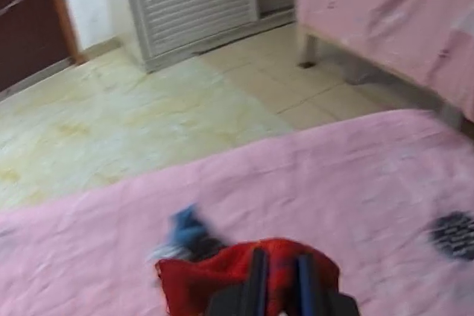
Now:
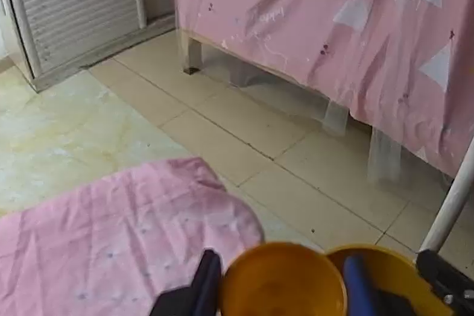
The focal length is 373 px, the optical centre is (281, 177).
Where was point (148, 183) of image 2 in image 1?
[404, 122]
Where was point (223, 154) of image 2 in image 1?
hidden
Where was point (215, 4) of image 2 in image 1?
[336, 3]
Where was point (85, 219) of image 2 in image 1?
[355, 145]
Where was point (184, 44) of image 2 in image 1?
[301, 39]
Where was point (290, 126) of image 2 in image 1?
hidden
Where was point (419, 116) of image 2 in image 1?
out of view
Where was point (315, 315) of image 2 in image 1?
moved
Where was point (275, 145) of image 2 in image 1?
hidden
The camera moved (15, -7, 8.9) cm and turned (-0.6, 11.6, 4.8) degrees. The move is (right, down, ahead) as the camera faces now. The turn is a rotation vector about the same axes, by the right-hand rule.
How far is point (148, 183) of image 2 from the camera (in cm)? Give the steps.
Match in image 1: (404, 122)
Lens distortion: too large to triangulate
Estimated depth ~ 28.8 cm
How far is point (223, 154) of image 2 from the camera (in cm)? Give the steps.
Match in image 1: hidden, so can't triangulate
Estimated depth ~ 143.3 cm
